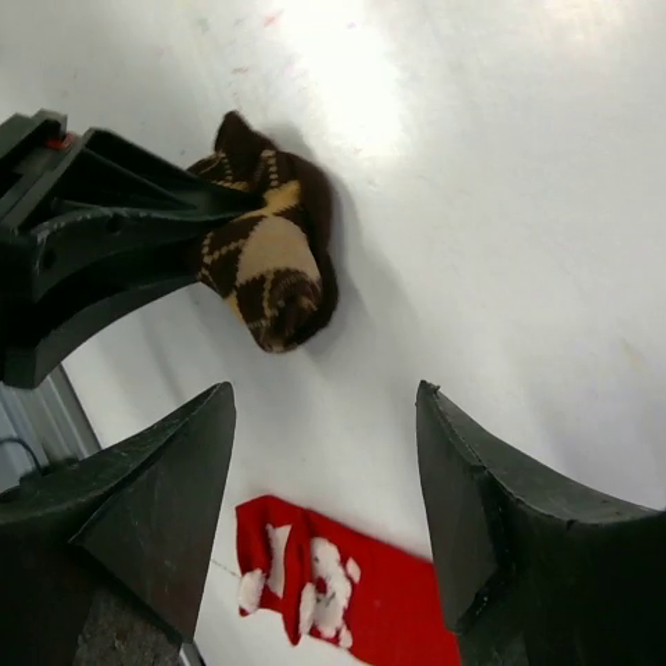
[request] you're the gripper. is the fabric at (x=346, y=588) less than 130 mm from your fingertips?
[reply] no
